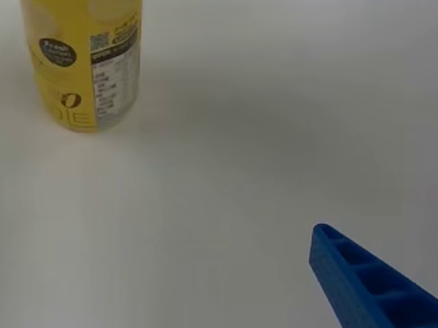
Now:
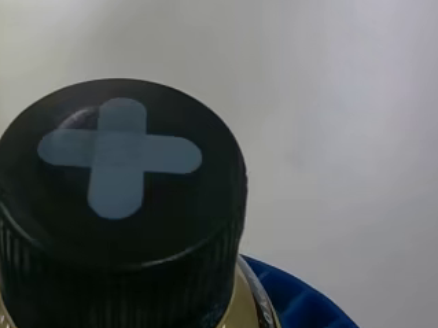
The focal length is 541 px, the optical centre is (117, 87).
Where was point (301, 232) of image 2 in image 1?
out of view
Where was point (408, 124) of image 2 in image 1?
out of view
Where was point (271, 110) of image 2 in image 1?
out of view
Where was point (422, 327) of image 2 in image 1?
out of view
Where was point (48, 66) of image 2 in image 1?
out of view
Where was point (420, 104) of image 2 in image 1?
out of view
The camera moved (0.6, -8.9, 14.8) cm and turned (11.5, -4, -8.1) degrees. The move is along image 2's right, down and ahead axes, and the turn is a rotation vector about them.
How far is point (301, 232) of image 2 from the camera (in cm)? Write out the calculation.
Match in image 1: out of view, so can't triangulate
Depth ≈ 29.5 cm
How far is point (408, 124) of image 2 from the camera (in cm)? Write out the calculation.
Match in image 1: out of view, so can't triangulate
Depth ≈ 35.9 cm
